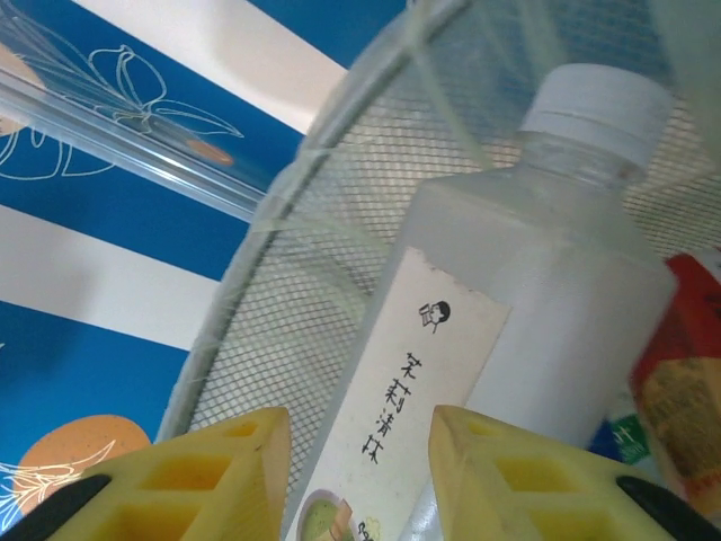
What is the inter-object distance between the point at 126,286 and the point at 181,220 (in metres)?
0.115

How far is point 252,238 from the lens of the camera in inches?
6.47

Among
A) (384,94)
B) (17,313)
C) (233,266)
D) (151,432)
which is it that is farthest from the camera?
(151,432)

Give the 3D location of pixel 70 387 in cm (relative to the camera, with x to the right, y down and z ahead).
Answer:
(-36.6, 14.8, 55.7)

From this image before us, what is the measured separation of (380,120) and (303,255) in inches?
2.32

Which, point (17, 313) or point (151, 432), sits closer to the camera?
point (17, 313)

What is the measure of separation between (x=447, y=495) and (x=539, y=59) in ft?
0.319

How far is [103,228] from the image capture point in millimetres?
569

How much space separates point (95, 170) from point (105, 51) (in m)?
0.233

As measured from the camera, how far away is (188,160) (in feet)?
1.929

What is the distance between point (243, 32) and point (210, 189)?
1.205 ft

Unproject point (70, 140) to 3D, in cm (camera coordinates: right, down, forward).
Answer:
(-35.4, -16.0, 53.9)

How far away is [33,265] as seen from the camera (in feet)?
1.745

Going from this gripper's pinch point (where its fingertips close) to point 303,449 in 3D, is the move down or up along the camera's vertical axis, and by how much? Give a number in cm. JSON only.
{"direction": "down", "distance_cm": 3.8}

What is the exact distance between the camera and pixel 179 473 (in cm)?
7.1

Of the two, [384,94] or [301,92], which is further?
[301,92]

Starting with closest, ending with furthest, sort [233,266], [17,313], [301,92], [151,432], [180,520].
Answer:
[180,520] → [233,266] → [301,92] → [17,313] → [151,432]

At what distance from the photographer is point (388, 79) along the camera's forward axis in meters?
0.120

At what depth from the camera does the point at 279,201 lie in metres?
0.155

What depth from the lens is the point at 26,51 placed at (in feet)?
1.386

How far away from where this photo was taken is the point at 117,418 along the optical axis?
586 millimetres

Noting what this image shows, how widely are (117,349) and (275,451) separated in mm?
596

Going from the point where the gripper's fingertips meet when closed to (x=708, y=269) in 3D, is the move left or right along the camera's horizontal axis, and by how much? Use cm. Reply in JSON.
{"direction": "right", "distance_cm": 11.2}

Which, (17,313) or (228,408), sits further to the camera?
(17,313)

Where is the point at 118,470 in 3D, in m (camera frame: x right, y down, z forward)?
(-0.036, 0.030, 0.065)

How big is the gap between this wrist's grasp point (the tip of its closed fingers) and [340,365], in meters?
0.089

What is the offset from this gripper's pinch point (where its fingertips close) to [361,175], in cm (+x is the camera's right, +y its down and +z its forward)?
(0.0, -6.5, 5.3)
